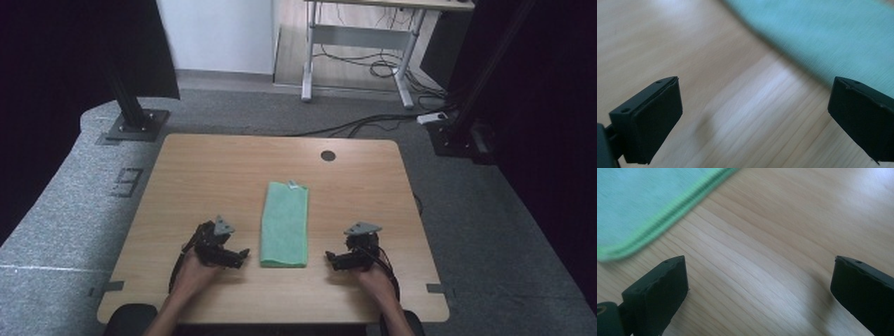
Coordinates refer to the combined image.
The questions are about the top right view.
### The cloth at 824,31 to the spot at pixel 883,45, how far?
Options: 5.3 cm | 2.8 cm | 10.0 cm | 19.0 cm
5.3 cm

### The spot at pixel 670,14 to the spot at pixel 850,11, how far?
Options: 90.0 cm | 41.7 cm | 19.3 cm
19.3 cm

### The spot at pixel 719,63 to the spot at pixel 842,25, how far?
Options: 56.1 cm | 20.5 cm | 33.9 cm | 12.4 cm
12.4 cm

